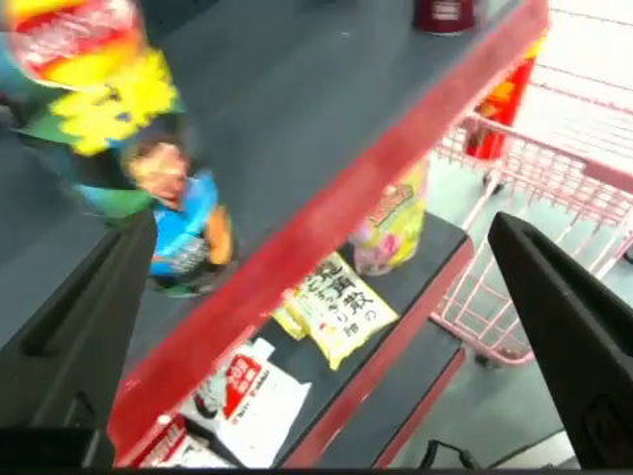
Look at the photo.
Would the green-blue can near x=123, y=145 be farther from the viewpoint than the surface at x=398, y=397? True or false? -> False.
Identify whichever of the surface at x=393, y=259 and the surface at x=66, y=137 lies farther from the camera. -> The surface at x=393, y=259.
What's the distance to the surface at x=313, y=122 from the camera position (metres)? -> Approx. 0.341m.
From this vantage point, how far off is the surface at x=525, y=407 (metres)? -> Approx. 1.103m.
If I'm looking through this camera, how far away is the surface at x=12, y=351 (metres)? -> Approx. 0.075m.
Is the surface at x=410, y=207 less than 0.32m out from the lens? True or false? -> False.
how far the surface at x=525, y=407 from the green-blue can near x=123, y=145
Measure in metres. -> Approx. 1.192m.
Please determine how far apart the surface at x=66, y=137 and the surface at x=313, y=122 are. Measure in metres. -> Approx. 0.202m.
